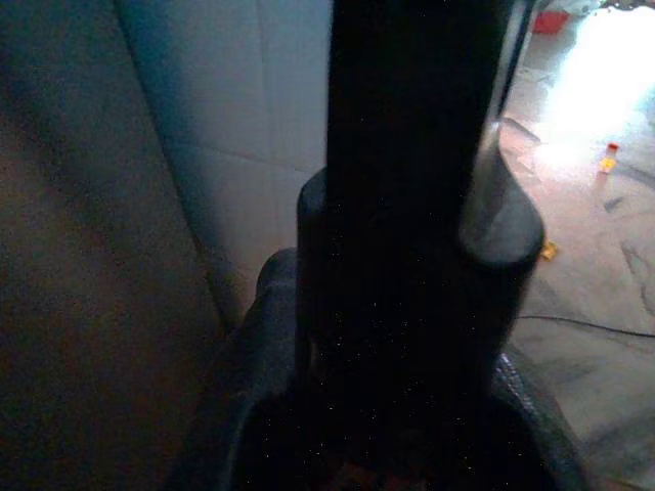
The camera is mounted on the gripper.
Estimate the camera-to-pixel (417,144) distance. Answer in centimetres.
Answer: 5.2 centimeters.
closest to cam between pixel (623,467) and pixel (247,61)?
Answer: Pixel (247,61).
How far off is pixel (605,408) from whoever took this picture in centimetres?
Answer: 84.0 centimeters.
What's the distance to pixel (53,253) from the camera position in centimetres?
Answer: 36.3 centimeters.
